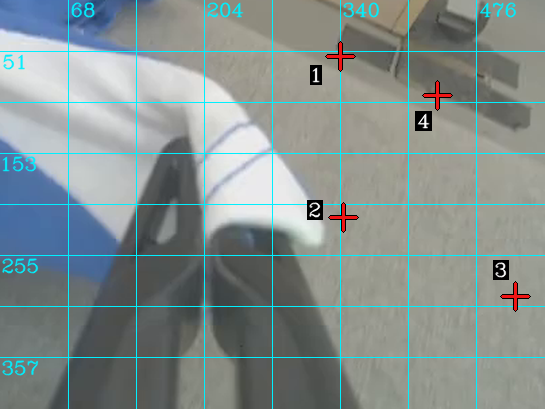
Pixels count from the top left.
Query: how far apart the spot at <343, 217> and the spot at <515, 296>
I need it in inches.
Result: 2.8 in.
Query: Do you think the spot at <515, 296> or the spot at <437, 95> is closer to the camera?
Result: The spot at <515, 296>.
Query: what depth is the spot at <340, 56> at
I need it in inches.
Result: 31.6 in.
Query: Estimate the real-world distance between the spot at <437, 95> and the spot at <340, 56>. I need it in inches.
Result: 5.0 in.
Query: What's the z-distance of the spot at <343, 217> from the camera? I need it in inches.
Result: 10.6 in.
